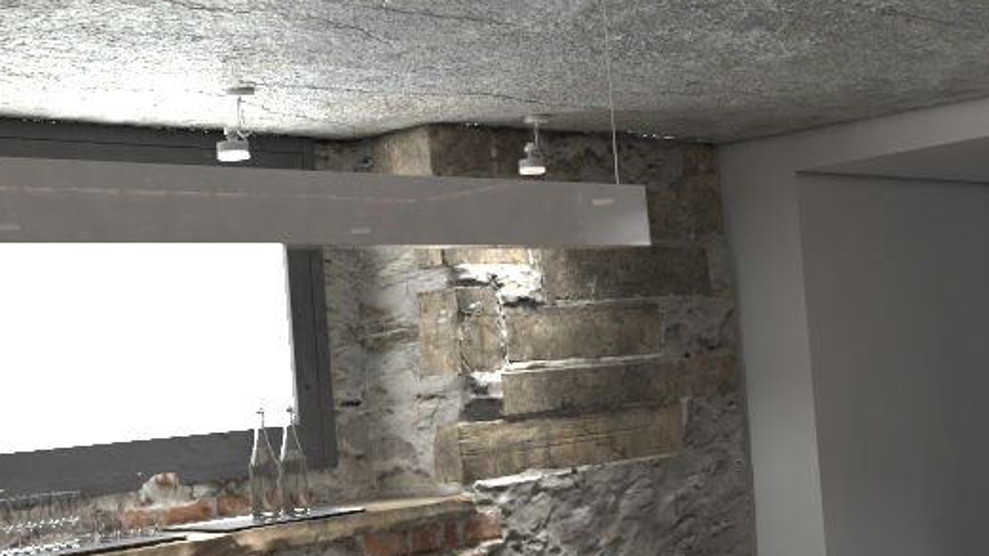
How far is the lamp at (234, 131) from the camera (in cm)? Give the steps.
Edge pixels: (238, 85), (232, 164)
Physical size ≈ 19.4 cm
Size in pixels = √((238 - 232)² + (164 - 85)²) = 79 px
Focal length ≈ 1680 px
Depth = focal length · physical size / size in pixels = 1680 · 19.4 / 79 = 412.6 cm
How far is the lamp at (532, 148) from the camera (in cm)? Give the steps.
Edge pixels: (532, 114), (532, 178)
Physical size ≈ 18.4 cm
Size in pixels = 178 - 114 = 64 px
Depth = focal length · physical size / size in pixels = 1680 · 18.4 / 64 = 483.0 cm
